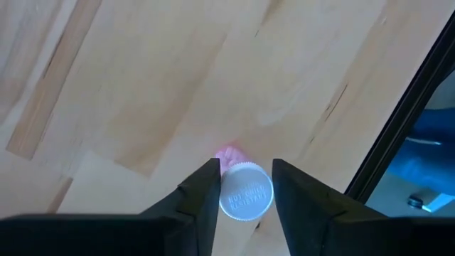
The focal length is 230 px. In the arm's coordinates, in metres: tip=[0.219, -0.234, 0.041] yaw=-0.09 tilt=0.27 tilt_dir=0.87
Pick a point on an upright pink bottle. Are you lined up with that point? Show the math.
Upright pink bottle: pixel (245, 193)
Where the gripper would land: (250, 170)
Offset right in the picture ≈ -0.003 m
Offset up in the picture ≈ -0.008 m
Picture right, in the arm's axes = (cos(yaw), sin(yaw)) = (cos(-0.09), sin(-0.09)) = (0.996, -0.090)
Picture up, in the arm's axes = (-sin(yaw), cos(yaw)) = (0.090, 0.996)
Move = offset right · picture right + offset up · picture up = -0.003 · (0.996, -0.090) + (-0.008) · (0.090, 0.996) = (-0.004, -0.008) m
Goal = tip + move = (0.219, -0.234) + (-0.004, -0.008) = (0.215, -0.242) m
Distance to move = √((-0.004)² + (-0.008)²) = 0.009 m
Lined up (within 0.02 m)? 0.009 < 0.02, so yes
